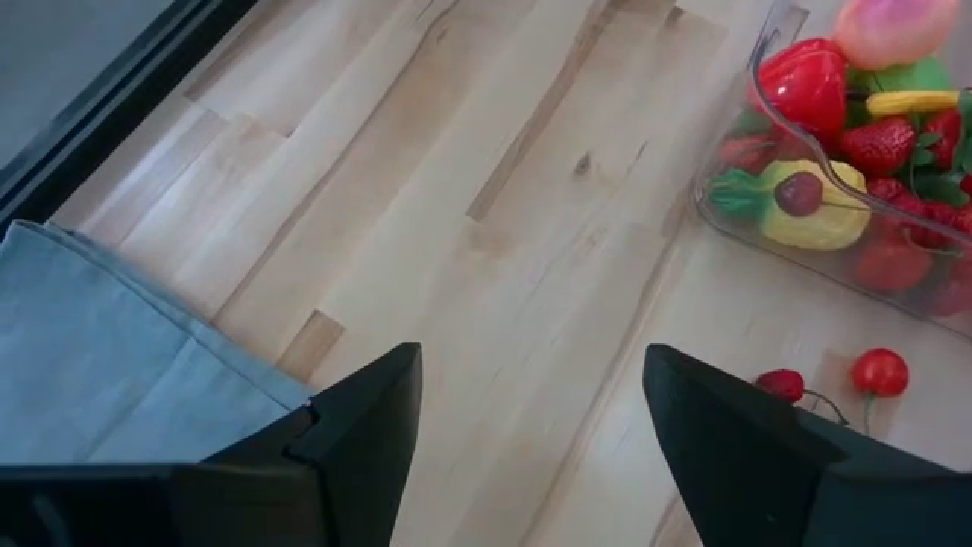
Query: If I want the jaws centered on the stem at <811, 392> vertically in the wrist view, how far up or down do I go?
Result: 9.3 centimeters down
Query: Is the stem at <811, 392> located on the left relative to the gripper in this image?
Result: No
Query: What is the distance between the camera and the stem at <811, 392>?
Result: 26.5 centimeters
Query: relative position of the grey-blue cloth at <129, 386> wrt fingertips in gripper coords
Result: 20.7 centimeters left, 9.1 centimeters down, 13.2 centimeters forward
